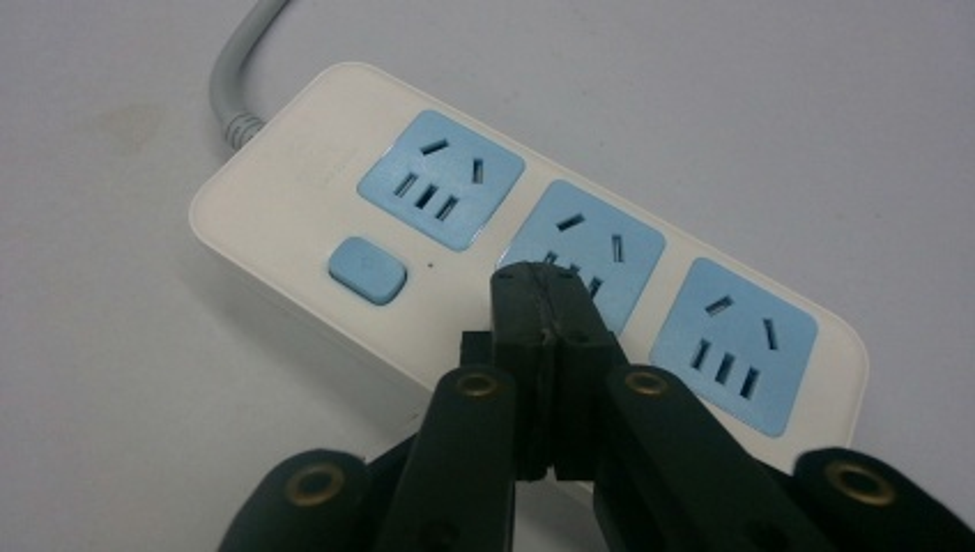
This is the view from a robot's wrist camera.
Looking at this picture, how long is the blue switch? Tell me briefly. 1.8 cm or so.
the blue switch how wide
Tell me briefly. Roughly 1.2 cm.
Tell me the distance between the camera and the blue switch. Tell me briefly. Maybe 12.0 cm.
